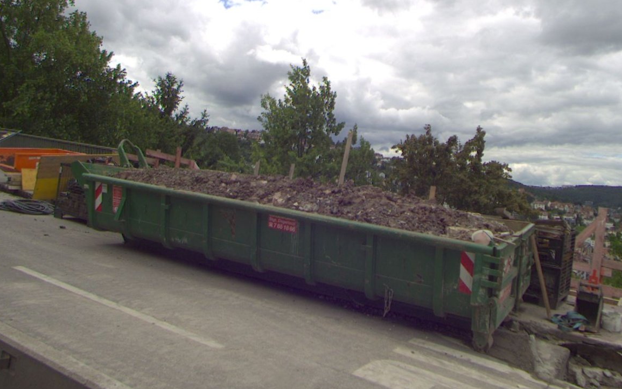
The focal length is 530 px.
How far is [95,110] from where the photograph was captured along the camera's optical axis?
2374 centimetres

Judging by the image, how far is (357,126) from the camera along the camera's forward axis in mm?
20977

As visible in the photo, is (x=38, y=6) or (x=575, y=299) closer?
(x=575, y=299)

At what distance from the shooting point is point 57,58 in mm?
21827

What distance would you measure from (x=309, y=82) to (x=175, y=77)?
16027 millimetres

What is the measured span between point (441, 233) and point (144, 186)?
3.95 meters

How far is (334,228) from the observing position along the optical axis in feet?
18.7

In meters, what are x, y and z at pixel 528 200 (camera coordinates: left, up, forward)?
(-6.88, -0.19, 16.67)

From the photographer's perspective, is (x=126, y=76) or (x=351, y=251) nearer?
(x=351, y=251)

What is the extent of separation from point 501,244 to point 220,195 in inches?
139

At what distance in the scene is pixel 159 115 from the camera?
30.7m

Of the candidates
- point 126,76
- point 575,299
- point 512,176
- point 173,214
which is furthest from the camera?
point 126,76

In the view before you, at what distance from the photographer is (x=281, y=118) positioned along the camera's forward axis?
773 inches

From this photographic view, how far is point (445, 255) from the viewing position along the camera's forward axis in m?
5.15

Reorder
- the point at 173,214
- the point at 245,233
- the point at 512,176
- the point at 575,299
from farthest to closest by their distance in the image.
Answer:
the point at 512,176, the point at 575,299, the point at 173,214, the point at 245,233

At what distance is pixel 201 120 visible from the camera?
3368 cm

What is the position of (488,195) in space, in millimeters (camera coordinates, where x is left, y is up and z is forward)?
(-5292, -42, 15761)

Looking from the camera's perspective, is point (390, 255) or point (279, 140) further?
point (279, 140)

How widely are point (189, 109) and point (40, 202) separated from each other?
871 inches

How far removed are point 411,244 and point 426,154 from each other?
12111 mm

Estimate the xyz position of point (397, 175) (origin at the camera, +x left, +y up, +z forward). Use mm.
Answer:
(-2934, 632, 17941)

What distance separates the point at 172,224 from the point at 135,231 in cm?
69

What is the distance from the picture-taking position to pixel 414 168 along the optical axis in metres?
16.9
